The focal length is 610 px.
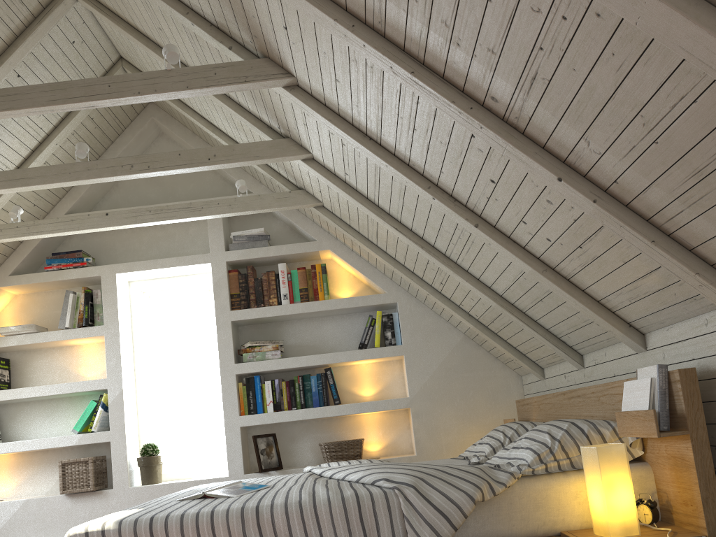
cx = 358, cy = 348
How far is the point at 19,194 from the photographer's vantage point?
3.59 metres

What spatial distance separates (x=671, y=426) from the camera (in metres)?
1.72

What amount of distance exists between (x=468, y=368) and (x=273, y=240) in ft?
5.01

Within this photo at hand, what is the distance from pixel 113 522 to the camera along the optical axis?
1.86m

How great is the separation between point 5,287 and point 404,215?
2727 millimetres

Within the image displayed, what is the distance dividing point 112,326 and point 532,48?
3.22m

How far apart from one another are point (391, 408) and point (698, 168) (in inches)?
104

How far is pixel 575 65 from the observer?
3.95ft

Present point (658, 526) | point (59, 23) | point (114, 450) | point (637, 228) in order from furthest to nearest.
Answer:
point (114, 450)
point (59, 23)
point (658, 526)
point (637, 228)

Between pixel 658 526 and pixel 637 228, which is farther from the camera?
pixel 658 526

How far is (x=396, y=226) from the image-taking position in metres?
2.74

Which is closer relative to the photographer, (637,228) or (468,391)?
(637,228)

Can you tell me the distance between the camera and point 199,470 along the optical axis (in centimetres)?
389

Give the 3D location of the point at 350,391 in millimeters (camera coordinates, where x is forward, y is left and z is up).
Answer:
(3937, 47, -274)

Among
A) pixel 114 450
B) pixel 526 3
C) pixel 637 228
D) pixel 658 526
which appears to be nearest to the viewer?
pixel 526 3

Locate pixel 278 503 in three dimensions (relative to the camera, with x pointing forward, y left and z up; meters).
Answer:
(1.87, 0.24, -0.47)

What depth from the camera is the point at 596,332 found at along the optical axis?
91.3 inches

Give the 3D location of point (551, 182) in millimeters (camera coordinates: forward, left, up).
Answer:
(1546, -486, 416)

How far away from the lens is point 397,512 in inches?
71.2

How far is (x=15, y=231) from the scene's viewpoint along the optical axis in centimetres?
335

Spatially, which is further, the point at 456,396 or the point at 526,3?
the point at 456,396

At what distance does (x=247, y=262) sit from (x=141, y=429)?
1.26m

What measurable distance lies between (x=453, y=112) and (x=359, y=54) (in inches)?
14.2
